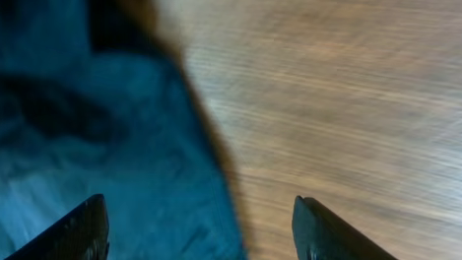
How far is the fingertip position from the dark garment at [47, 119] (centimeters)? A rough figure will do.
13 cm

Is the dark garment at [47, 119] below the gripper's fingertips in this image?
no

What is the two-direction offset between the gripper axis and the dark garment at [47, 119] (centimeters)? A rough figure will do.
10 cm left, then 2 cm down

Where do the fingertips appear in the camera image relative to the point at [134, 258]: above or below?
above

